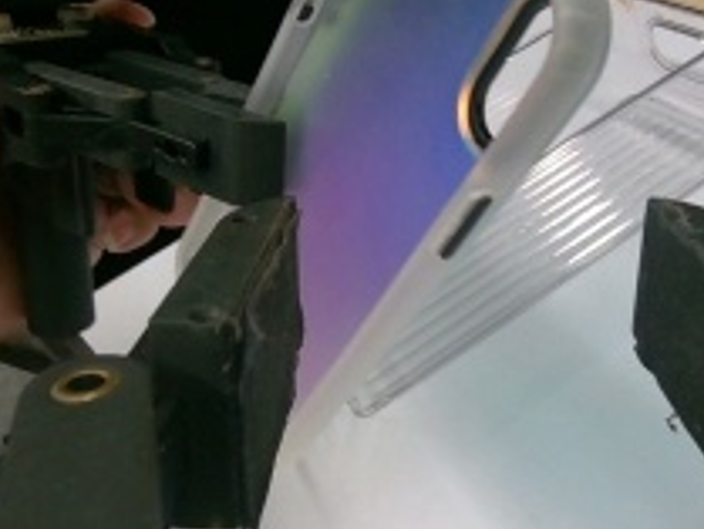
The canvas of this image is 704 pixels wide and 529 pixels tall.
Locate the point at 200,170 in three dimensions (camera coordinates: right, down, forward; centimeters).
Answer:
(-3.6, -2.3, 18.0)

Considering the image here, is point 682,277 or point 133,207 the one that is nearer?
point 682,277

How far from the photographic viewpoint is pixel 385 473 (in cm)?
32.4

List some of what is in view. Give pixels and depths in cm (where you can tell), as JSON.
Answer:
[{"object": "clear plastic tray", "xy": [638, 122]}, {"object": "case", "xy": [419, 92], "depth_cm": 13.0}]

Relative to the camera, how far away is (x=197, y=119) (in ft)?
0.59

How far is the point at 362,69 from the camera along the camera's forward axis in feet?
0.48

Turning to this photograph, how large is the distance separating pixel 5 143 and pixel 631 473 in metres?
0.24

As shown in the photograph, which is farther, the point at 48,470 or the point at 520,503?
the point at 520,503

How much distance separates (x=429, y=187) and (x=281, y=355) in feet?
0.16

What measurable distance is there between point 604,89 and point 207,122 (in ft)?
1.14

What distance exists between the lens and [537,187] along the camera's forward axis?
1.348ft

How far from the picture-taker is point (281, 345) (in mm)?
92

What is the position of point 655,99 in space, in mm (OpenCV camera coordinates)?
(183, -99, 422)

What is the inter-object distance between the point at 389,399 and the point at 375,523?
6.1cm

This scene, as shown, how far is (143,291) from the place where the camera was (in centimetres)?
51.1

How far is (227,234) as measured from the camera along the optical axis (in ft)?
0.31

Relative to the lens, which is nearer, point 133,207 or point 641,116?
point 133,207

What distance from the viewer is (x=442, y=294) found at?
38.3cm
